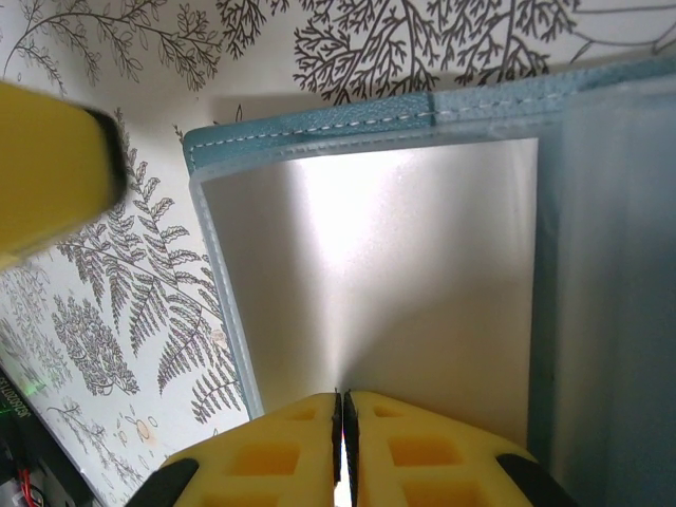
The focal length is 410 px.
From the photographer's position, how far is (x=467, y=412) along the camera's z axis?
0.08 meters

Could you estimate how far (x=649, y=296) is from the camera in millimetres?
54

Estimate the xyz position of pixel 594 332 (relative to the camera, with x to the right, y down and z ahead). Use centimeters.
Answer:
(3.7, 1.2, 6.0)

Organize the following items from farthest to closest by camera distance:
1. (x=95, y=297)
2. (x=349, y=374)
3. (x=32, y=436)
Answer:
(x=32, y=436) > (x=95, y=297) > (x=349, y=374)

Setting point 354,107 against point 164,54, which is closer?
point 354,107

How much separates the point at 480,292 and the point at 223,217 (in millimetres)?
60

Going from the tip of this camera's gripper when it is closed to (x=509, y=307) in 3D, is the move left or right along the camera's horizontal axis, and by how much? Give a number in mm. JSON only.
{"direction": "right", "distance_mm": 26}

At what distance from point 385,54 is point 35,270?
21.3 centimetres

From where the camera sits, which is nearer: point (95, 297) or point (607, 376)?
point (607, 376)

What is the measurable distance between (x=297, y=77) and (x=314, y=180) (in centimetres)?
2.1

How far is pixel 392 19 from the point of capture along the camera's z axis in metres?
0.07

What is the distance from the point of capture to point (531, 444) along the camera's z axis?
2.82 inches

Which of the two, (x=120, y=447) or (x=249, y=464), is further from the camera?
(x=120, y=447)

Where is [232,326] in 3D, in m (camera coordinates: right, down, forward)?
(-0.029, 0.020, 0.110)

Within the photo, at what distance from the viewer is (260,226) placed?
91mm

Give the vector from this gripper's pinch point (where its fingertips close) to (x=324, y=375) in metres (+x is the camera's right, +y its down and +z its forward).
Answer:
(-0.005, -0.008, 0.001)

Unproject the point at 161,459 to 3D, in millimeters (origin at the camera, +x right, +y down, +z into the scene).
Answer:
(-77, 89, 175)

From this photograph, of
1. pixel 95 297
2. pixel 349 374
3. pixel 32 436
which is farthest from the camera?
pixel 32 436

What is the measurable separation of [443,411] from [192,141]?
7.7 cm

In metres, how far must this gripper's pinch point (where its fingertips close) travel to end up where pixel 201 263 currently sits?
0.06

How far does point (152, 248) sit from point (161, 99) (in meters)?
0.05

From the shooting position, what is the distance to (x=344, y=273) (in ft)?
0.27

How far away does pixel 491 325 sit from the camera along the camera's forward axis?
69mm

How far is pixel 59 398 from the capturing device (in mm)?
239

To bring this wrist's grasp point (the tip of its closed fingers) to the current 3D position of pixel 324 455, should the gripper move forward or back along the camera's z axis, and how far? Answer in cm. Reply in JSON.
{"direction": "back", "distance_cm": 3.0}

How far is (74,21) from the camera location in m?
0.12

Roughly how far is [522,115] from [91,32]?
12.5 cm
